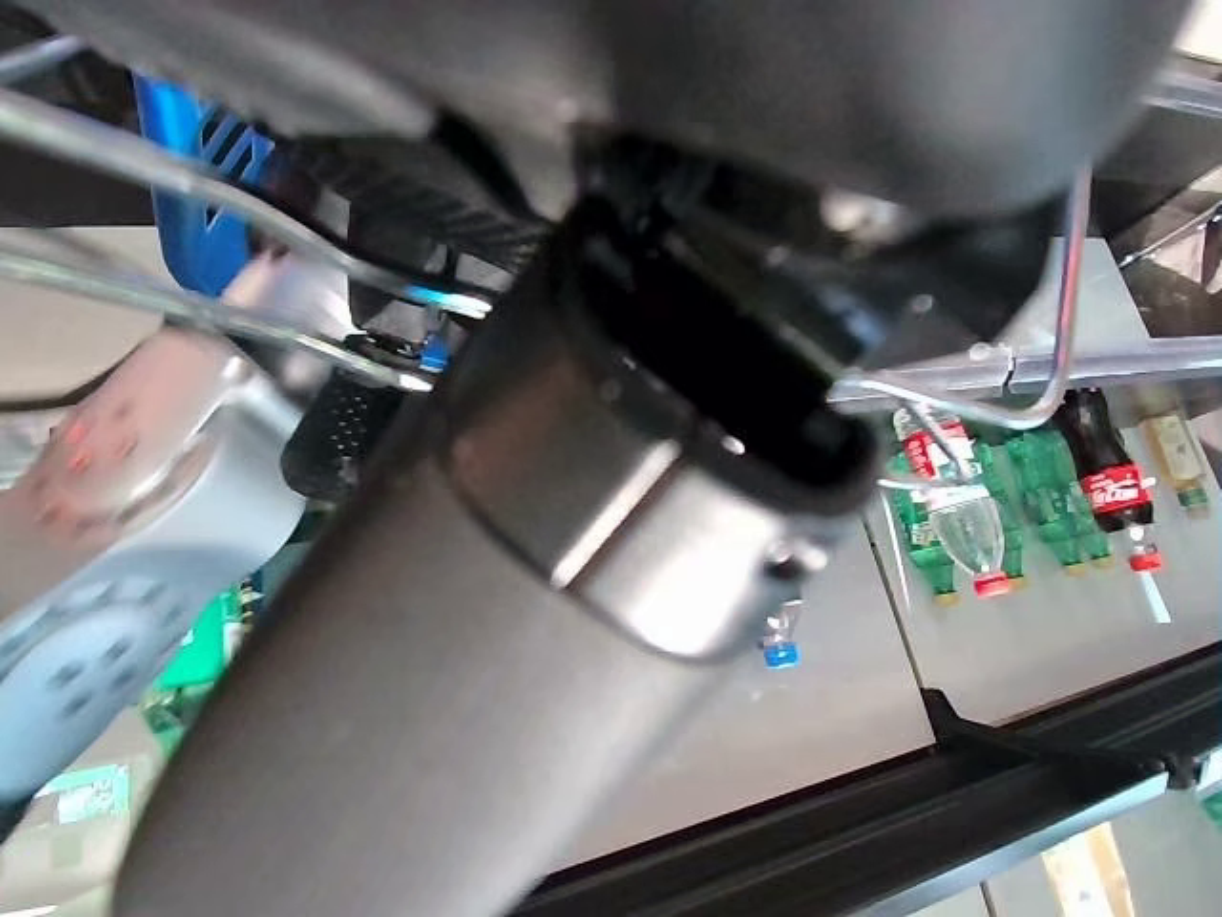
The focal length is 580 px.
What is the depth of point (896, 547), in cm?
85.3
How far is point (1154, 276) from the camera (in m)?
1.227
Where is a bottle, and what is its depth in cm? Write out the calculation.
Position in the image: (1110, 478)
Edge pixels: (1075, 391), (1147, 570)
Size in pixels = sqrt((1147 - 1075)^2 + (570 - 391)^2) = 193 px
Actual size ≈ 22.1 cm
Distance from the camera = focal length * actual size / size in pixels = 580 * 22.1 / 193 = 66.4 cm
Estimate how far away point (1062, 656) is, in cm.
84.8
